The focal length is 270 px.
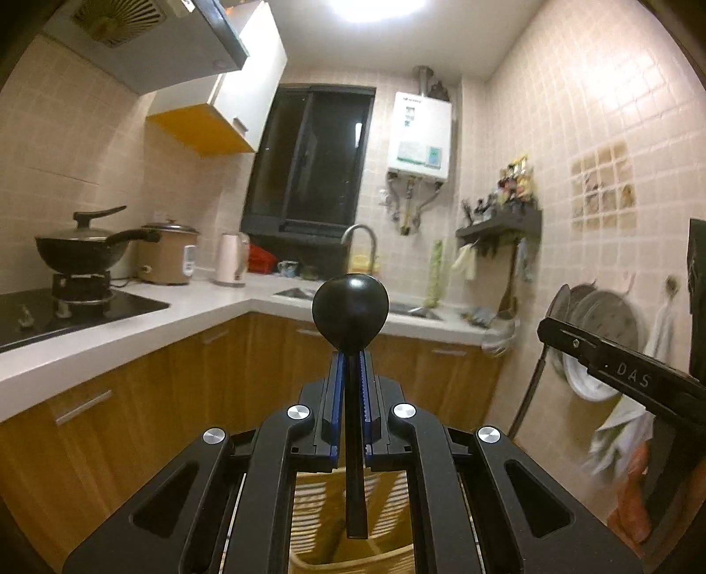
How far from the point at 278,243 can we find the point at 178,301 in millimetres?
962

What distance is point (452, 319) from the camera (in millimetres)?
1155

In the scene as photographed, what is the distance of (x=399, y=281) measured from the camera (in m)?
1.520

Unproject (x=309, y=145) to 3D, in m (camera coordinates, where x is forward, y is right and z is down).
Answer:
(1.521, -0.275, -0.928)

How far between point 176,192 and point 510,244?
5.205 feet

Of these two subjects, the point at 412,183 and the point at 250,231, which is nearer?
the point at 412,183

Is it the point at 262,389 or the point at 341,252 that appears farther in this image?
the point at 341,252

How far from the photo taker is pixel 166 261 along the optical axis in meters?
0.852

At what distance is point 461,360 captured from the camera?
964 mm

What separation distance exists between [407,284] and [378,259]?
21.8 cm

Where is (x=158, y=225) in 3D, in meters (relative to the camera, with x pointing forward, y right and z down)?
(0.816, -0.740, -0.256)

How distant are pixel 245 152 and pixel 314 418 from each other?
4.840 feet

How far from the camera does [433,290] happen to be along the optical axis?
1.466m

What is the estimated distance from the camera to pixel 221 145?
111.3 cm

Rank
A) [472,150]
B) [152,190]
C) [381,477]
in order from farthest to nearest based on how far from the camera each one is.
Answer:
[472,150]
[152,190]
[381,477]

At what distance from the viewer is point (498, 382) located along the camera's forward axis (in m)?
0.971

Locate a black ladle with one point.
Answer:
(351, 309)

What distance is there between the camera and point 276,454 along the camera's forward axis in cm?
6.0
